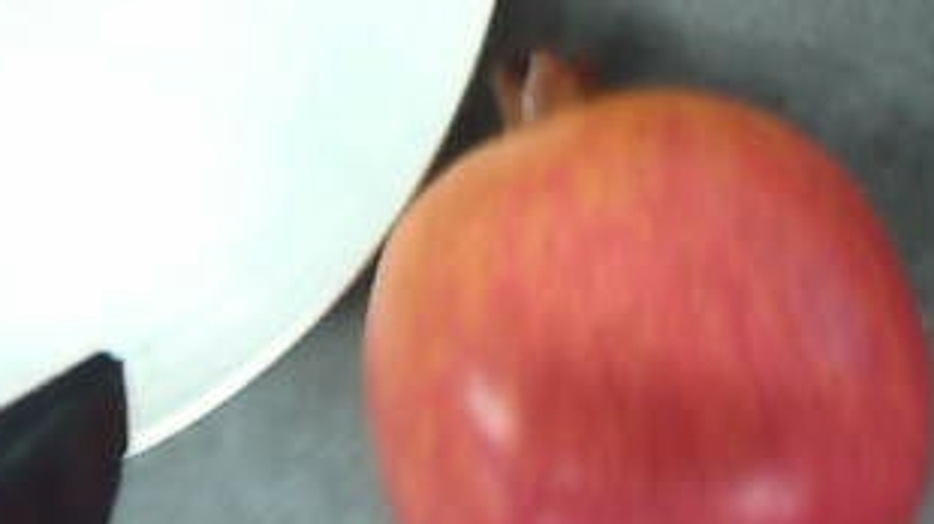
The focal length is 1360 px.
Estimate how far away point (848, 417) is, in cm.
16.1
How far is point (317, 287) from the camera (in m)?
0.222
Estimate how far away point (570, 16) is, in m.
0.242
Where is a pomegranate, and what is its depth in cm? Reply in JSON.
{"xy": [646, 365], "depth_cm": 15.7}
